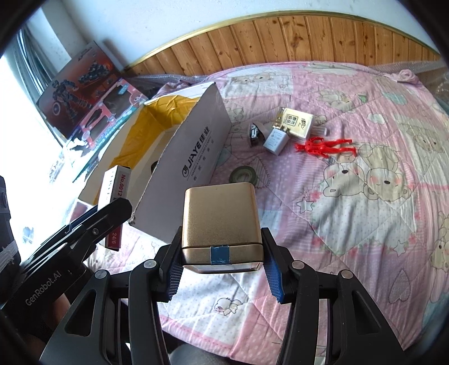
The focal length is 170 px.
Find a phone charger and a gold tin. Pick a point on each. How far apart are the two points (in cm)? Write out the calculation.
Phone charger: pixel (276, 140), depth ≈ 29.5 cm
Gold tin: pixel (220, 221), depth ≈ 9.9 cm
Offset across the image ≈ 14.3 cm
Depth offset = 29.5 - 9.9 = 19.6 cm
Straight-line distance = sqrt(offset across the image^2 + depth offset^2) = sqrt(14.3^2 + 19.6^2) = 24.3 cm
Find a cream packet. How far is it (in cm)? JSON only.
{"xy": [297, 125], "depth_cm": 29.2}
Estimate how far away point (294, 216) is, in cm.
23.6
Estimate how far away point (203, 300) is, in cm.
20.8
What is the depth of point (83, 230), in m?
0.082
